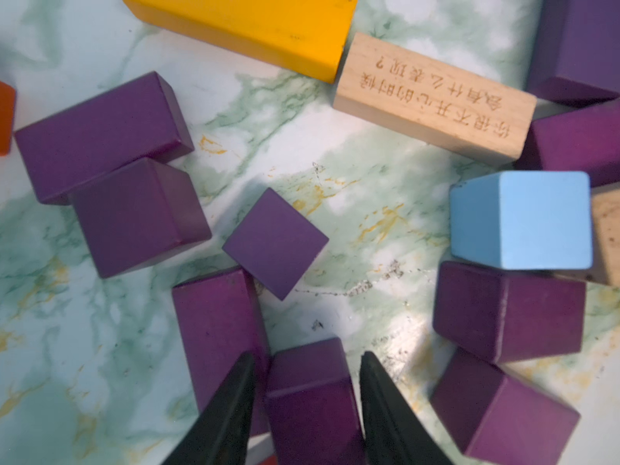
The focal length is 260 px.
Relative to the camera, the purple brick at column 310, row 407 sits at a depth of 0.085 metres.
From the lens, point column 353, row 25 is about 0.113 metres away.
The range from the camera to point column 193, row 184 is 0.113 metres.
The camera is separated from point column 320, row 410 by 0.085 metres.
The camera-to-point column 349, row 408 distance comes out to 0.085 metres.
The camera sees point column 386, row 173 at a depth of 0.115 metres.
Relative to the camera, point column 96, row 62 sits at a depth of 0.109 metres.
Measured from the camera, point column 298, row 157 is 0.114 metres away.
